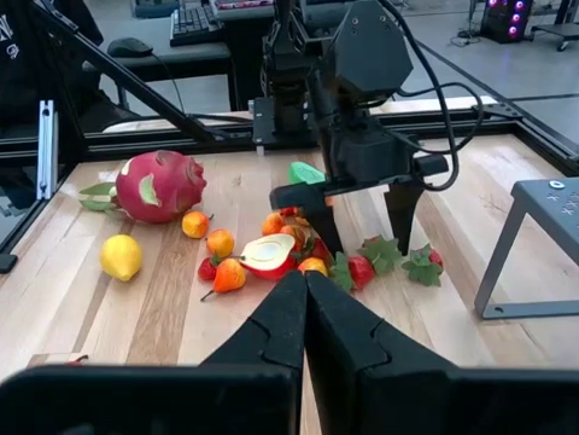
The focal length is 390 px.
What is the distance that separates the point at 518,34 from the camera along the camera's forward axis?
13.960ft

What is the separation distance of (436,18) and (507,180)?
570.2 centimetres

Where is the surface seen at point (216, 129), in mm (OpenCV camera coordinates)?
(-123, -147, 655)

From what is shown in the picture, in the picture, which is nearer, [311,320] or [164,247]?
[311,320]

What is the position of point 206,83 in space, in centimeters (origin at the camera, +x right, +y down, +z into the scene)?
(-22.6, -36.2, 105.5)

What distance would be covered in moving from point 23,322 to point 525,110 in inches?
132.67

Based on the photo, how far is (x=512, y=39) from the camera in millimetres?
4426

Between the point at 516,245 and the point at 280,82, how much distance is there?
1.236 feet

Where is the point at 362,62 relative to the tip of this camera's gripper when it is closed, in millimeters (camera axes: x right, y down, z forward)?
(53, -141, 204)

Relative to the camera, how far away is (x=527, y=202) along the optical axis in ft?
0.92

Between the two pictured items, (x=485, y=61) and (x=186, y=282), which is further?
(x=485, y=61)

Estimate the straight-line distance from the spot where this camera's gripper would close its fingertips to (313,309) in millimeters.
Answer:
25

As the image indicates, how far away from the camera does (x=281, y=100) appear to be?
2.002ft

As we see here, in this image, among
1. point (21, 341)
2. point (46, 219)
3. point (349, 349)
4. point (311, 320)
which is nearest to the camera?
point (349, 349)

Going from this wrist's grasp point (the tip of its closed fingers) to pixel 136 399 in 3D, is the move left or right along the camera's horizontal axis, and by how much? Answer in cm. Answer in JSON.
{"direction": "left", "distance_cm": 1.8}

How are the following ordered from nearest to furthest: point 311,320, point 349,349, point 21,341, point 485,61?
1. point 349,349
2. point 311,320
3. point 21,341
4. point 485,61

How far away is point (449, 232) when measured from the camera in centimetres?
46.3

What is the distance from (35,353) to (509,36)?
517.0 cm

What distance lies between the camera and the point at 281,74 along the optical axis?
56.4 cm

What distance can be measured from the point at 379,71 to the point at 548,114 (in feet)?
10.40

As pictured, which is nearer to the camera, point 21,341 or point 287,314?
point 287,314

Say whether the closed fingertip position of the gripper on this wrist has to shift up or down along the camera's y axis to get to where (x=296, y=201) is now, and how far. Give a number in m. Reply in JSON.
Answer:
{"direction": "up", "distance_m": 0.035}

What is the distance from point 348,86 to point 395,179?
11.8cm

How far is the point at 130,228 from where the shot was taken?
0.49m

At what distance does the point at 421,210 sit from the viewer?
0.50m

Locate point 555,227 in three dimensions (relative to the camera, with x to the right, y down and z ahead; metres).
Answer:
(0.165, 0.006, 0.253)

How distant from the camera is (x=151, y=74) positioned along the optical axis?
949mm
